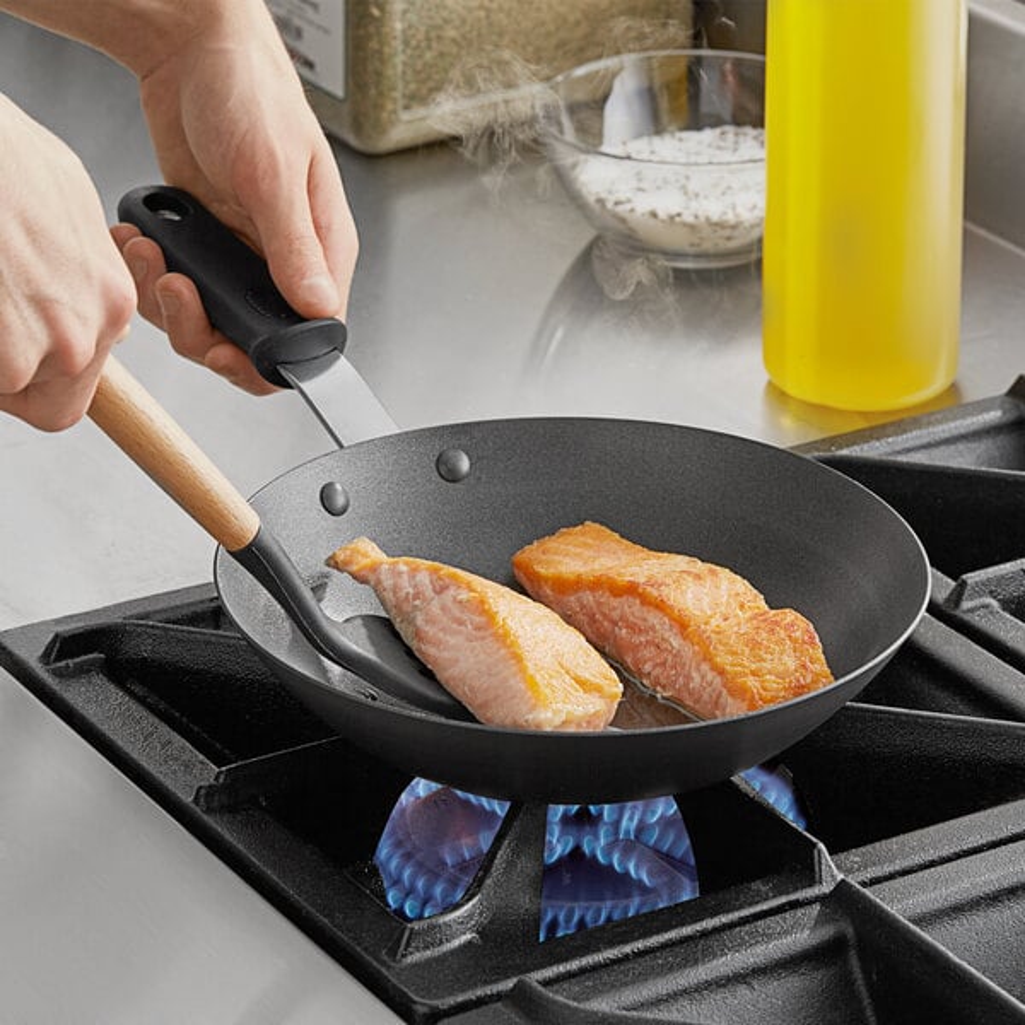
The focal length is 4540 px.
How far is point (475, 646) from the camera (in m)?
1.440
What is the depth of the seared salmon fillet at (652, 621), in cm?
145.3
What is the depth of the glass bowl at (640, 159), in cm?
183.3
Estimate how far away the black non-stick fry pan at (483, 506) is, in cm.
149.9
